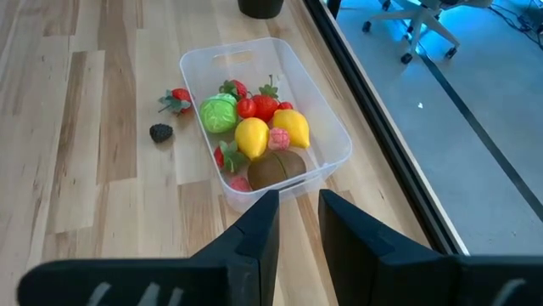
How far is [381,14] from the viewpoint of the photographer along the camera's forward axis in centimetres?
194.4

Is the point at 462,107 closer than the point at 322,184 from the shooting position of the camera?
No

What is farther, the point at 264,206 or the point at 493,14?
the point at 493,14

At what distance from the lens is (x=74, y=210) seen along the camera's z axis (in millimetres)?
292

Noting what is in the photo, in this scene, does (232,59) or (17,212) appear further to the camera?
(232,59)

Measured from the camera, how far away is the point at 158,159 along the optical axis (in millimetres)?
334

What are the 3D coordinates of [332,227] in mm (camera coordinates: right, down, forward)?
(18, 23, 86)

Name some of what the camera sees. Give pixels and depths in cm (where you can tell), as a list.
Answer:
- brown kiwi [276, 168]: 30.1 cm
- tupperware [333, 157]
- dark berry [159, 132]: 33.5 cm
- strawberry [176, 100]: 35.3 cm

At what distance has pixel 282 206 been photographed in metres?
0.323

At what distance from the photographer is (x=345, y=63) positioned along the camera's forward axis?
448mm

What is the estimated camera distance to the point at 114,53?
41.3 centimetres

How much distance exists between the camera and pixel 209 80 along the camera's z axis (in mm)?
389

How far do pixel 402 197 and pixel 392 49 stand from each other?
1843 millimetres

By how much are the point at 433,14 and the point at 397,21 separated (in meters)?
0.279

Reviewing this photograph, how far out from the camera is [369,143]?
1.265 ft

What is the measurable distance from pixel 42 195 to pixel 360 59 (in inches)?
71.85

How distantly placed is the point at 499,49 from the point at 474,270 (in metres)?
2.727

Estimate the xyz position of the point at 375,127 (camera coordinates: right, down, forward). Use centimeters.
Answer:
(14.2, -3.8, 39.4)
